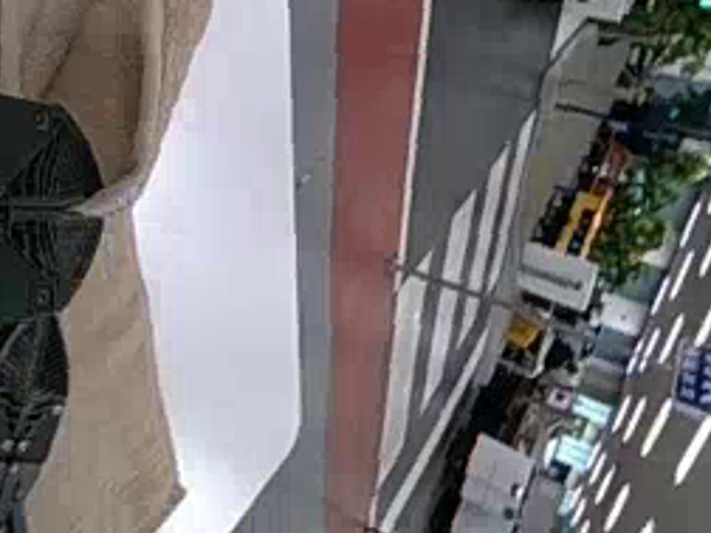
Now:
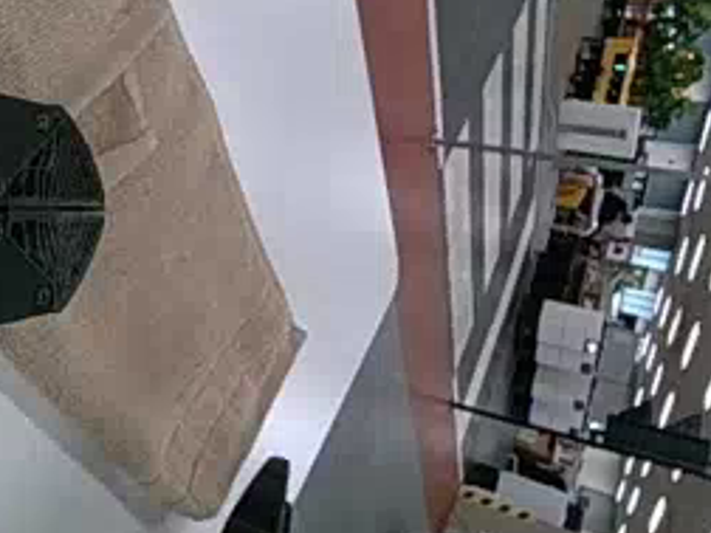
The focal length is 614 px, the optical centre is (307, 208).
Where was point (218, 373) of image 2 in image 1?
[103, 520]
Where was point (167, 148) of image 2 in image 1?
[99, 350]
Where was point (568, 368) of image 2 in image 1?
[492, 509]
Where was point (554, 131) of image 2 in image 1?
[514, 270]
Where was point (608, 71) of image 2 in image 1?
[574, 223]
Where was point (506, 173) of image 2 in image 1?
[461, 302]
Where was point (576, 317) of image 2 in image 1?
[508, 459]
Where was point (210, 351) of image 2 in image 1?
[99, 501]
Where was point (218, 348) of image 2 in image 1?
[107, 499]
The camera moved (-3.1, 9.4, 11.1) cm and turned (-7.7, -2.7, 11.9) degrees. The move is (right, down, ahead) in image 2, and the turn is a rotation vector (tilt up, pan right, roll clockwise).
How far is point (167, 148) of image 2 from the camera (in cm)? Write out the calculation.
Same point in image 1: (99, 350)
Lens distortion: small
Corrected for the turn = (99, 350) rotated by (7.7, 2.7, -11.9) degrees = (159, 299)
Disparity in y = 299 - 148 = 151 px
Pixels from centre = 299 - 208 = 91 px
Depth = (focal length × move down - pixels from centre × move ahead) / disparity = (614 × 9.4 - 91 × 11.1) / 151 = (5771.6 - 1010.1) / 151 = 4761.5 / 151 = 31.5 cm
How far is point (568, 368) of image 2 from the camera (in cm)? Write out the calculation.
Same point in image 1: (492, 509)
Lens distortion: small
Corrected for the turn = (492, 509) rotated by (7.7, 2.7, -11.9) degrees = (562, 372)
Disparity in x = 562 - 568 = -6 px, too small to triangulate
Depth by eye ≈ 751.9 cm
